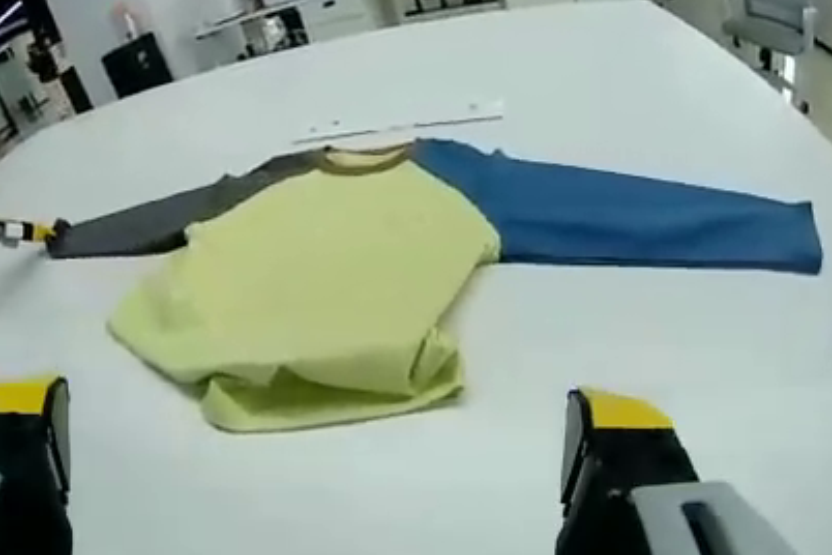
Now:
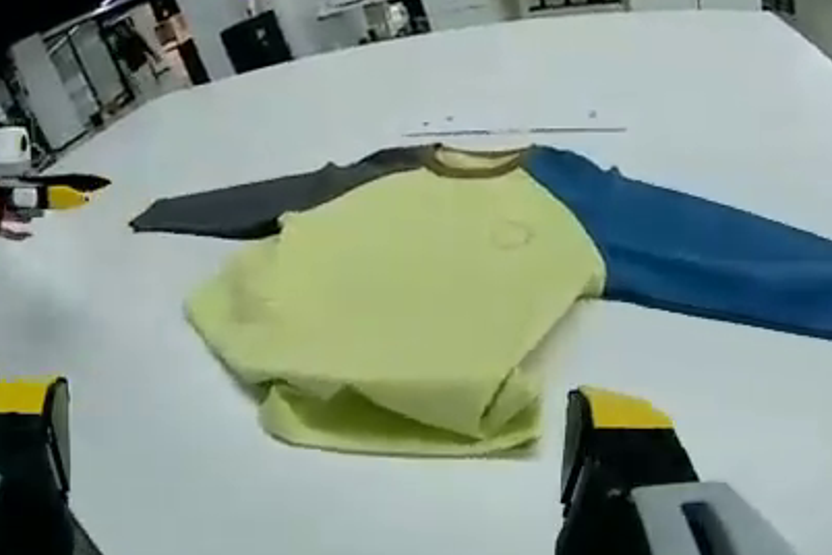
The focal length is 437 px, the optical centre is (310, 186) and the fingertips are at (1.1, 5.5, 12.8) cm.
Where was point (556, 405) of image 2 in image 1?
[474, 358]
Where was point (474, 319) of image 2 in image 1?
[386, 295]
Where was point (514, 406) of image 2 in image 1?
[436, 363]
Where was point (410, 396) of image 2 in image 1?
[341, 368]
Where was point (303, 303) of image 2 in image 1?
[225, 302]
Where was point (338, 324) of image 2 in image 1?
[260, 316]
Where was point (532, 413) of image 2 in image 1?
[453, 365]
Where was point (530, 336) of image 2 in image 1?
[441, 301]
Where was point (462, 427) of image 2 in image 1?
[394, 388]
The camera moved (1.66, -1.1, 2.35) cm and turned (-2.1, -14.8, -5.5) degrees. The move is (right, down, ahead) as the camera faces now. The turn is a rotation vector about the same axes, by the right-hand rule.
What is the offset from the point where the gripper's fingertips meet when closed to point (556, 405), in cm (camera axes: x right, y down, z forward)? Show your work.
Match in image 1: (474, 358)
Lens distortion: too large to triangulate
Estimated depth ≈ 19.6 cm
Right of the camera ≈ 13.9 cm
Down from the camera ≈ 12.4 cm
Offset = (right, down, depth) - fingertips = (13.9, 12.4, 19.6) - (1.1, 5.5, 12.8) = (12.8, 6.9, 6.8) cm
Between the fingers? no
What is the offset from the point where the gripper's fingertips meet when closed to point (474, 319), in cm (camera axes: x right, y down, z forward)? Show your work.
Match in image 1: (386, 295)
Lens distortion: too large to triangulate
Estimated depth ≈ 26.3 cm
Right of the camera ≈ 10.8 cm
Down from the camera ≈ 8.8 cm
Offset = (right, down, depth) - fingertips = (10.8, 8.8, 26.3) - (1.1, 5.5, 12.8) = (9.7, 3.3, 13.5) cm
Between the fingers? no
